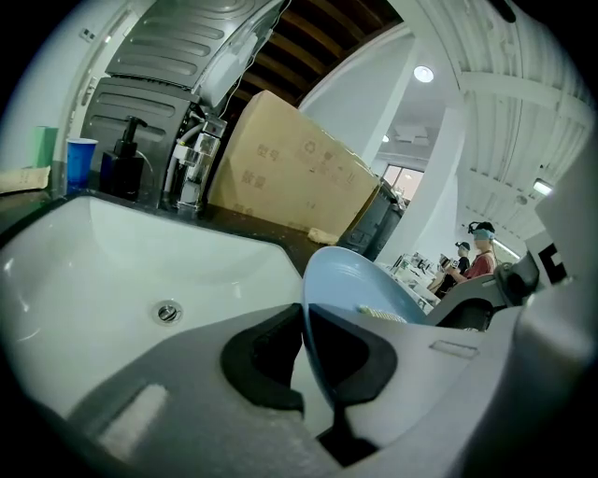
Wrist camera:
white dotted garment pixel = No white dotted garment visible.
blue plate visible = True.
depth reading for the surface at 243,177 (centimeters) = 32.1
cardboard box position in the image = 291,173
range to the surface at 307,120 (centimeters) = 29.6
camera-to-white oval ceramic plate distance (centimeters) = Not in this picture.
